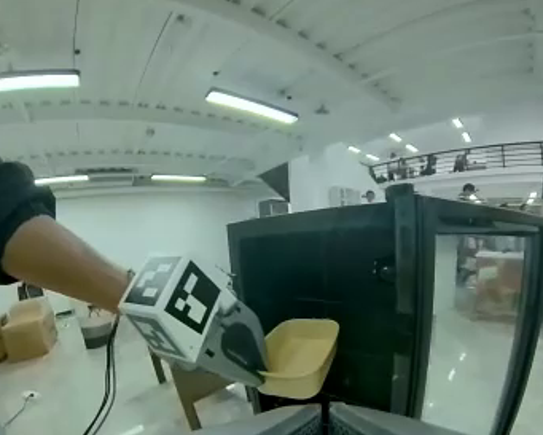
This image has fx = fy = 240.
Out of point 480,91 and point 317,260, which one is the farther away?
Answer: point 480,91
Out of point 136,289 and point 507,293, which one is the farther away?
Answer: point 507,293
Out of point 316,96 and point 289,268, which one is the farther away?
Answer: point 316,96
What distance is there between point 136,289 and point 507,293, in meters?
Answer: about 0.554 m
